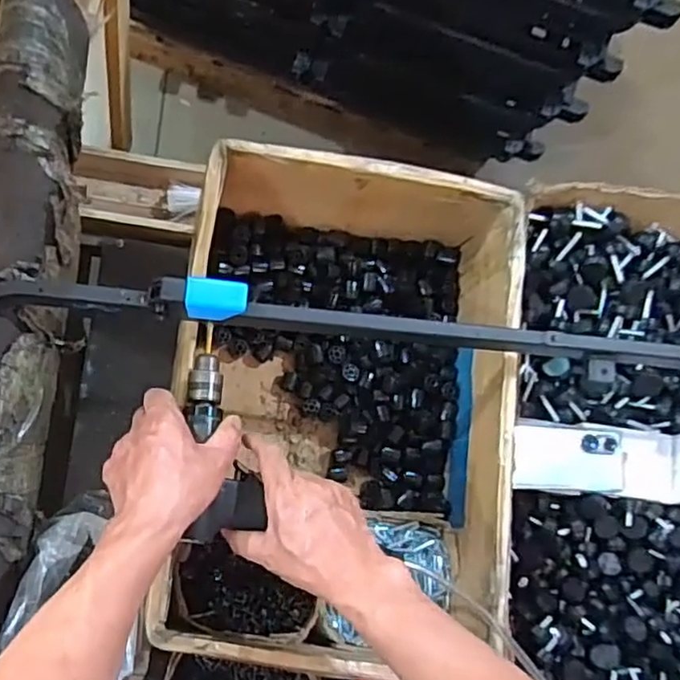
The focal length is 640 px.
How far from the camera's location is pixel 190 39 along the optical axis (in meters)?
1.666

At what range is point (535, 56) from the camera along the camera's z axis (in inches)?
57.66

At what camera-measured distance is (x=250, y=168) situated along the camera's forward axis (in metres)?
0.726

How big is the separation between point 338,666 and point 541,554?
308mm

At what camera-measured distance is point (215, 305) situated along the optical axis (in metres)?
0.572

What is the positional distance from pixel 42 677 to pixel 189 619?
0.286m

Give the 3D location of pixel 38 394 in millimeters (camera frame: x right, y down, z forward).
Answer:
(-293, 53, 577)

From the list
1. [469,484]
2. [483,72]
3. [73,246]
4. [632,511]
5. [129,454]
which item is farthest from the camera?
[483,72]

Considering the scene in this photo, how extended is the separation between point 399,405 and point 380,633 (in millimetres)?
372

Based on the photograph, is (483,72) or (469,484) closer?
(469,484)

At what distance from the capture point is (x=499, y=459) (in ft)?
2.278

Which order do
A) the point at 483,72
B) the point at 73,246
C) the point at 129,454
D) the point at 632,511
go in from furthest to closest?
1. the point at 483,72
2. the point at 632,511
3. the point at 73,246
4. the point at 129,454

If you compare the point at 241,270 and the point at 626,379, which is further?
the point at 626,379

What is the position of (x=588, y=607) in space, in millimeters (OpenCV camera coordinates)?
(278, 319, 792)

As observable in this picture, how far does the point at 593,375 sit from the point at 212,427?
0.379 meters

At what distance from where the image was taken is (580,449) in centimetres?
83.2

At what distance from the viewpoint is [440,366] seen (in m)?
0.828

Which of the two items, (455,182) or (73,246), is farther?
(455,182)

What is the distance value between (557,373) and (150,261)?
0.535 metres

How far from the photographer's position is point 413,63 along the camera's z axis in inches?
62.51

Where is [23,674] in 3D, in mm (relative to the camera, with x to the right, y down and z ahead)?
(-200, 214, 349)

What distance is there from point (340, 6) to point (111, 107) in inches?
19.51

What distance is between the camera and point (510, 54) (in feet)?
4.846
